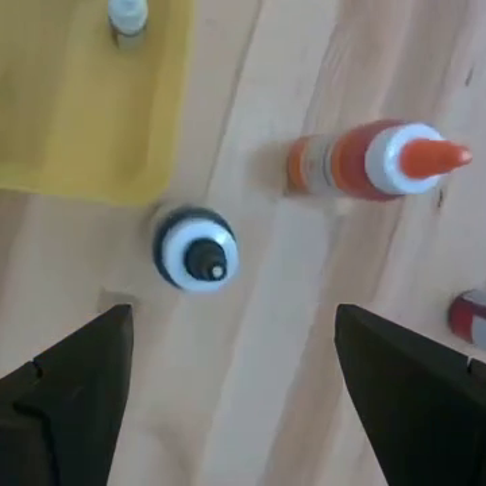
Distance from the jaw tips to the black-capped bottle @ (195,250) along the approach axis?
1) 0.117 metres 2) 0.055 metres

2)

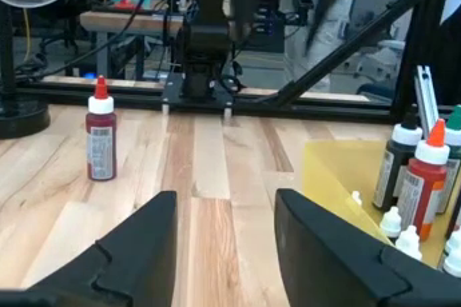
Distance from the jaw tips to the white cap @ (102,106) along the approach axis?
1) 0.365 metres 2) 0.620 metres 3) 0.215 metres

1)

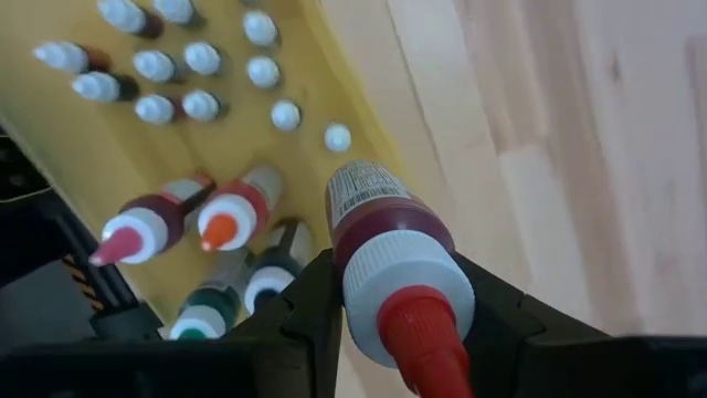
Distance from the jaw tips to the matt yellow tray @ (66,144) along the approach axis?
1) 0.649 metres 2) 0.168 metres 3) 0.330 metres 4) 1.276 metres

2)

